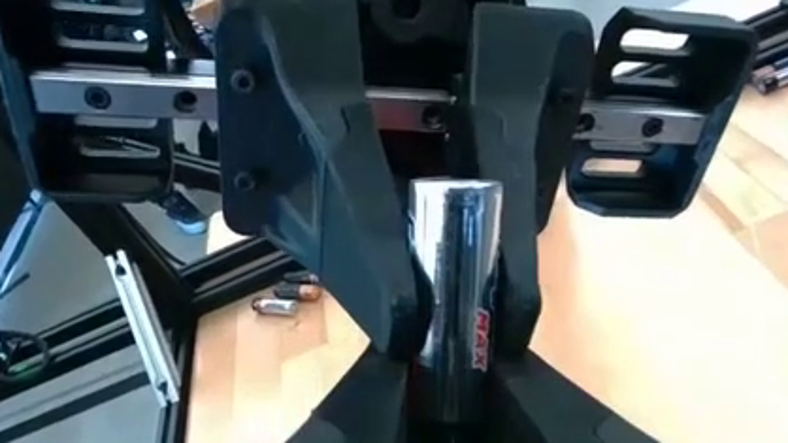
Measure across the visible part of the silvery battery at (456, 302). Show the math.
Physical size ≈ 3.6 cm
Edges: (456, 180), (456, 423)
Apparent size = 423 − 180 = 243 px
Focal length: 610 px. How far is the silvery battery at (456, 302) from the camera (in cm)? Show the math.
Distance = focal length × physical size ÷ apparent size = 610 × 3.6 ÷ 243 = 9.0 cm
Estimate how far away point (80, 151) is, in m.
0.161
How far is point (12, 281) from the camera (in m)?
2.965
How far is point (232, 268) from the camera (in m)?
0.664
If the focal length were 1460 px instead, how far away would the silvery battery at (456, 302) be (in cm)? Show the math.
Distance = focal length × physical size ÷ apparent size = 1460 × 3.6 ÷ 243 = 21.6 cm
